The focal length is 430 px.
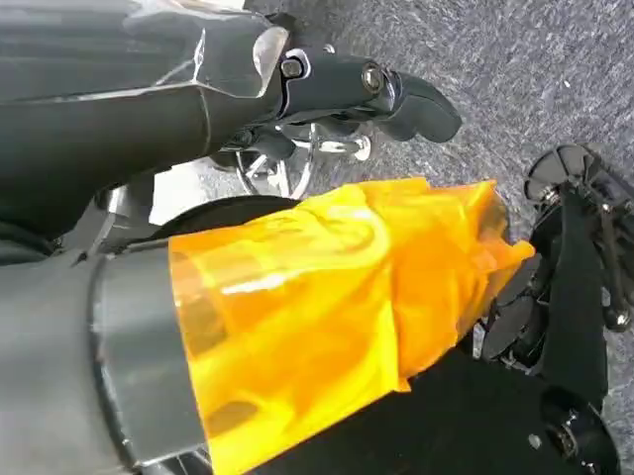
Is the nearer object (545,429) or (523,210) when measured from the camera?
(545,429)

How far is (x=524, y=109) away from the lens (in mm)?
575

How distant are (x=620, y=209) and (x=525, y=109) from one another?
185 millimetres

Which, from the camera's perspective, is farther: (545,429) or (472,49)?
(472,49)

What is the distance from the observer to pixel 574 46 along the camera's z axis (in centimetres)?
51.1

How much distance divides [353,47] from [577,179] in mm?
469

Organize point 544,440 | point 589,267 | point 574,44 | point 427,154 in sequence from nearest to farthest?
1. point 544,440
2. point 589,267
3. point 574,44
4. point 427,154

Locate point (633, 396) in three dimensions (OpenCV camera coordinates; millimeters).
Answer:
(431, 217, 541)

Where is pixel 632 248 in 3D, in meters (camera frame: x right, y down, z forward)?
(0.385, 0.014, 0.489)

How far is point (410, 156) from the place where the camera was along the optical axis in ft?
2.45

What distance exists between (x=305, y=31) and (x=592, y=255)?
2.346ft

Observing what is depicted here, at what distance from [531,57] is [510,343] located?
0.43 m

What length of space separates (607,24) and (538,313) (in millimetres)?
396

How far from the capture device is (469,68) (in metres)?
0.62

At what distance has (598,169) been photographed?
19.66 inches

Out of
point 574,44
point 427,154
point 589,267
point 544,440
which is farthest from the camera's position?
point 427,154

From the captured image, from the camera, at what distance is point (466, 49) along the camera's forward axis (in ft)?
2.03

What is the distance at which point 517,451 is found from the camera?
20.7 centimetres

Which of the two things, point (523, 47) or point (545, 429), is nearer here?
point (545, 429)

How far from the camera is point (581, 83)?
0.52 meters

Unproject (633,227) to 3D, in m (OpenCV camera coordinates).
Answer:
(0.382, -0.013, 0.483)

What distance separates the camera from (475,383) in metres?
0.22

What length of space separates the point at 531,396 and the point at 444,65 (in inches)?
21.94
